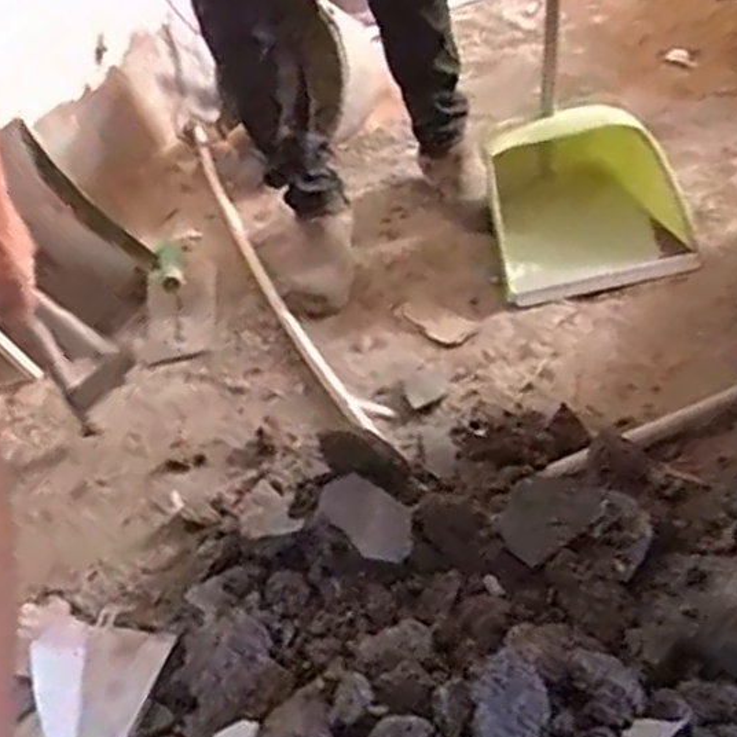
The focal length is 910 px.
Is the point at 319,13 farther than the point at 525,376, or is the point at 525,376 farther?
the point at 319,13

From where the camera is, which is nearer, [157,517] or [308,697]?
[308,697]

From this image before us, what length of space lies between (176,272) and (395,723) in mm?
756

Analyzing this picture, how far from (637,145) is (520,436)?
521 mm

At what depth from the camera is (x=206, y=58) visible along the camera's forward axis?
5.911 feet

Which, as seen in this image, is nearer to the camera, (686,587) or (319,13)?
(686,587)

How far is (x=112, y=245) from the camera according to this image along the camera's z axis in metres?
1.360

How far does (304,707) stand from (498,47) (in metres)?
1.722

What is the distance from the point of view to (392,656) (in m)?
0.627

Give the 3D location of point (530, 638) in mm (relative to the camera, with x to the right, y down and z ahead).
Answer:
(113, 189, 630)

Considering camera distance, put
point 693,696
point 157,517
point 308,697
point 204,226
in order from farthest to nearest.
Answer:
point 204,226 → point 157,517 → point 308,697 → point 693,696

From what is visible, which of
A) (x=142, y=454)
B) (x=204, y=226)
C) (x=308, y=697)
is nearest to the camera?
(x=308, y=697)

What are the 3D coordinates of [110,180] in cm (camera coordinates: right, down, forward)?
(-43.1, -31.4, 153.8)

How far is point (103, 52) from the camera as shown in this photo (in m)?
1.585

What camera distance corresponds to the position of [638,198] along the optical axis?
47.77 inches

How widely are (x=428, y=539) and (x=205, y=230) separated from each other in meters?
0.860

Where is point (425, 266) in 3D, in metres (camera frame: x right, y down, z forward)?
(0.078, -0.140, 1.238)

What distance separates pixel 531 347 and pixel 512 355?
0.079 feet

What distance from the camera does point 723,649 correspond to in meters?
0.606

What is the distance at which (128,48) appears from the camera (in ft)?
5.290

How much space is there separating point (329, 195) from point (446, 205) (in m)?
0.175

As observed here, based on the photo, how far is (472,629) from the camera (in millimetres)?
650

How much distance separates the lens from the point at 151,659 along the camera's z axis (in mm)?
703
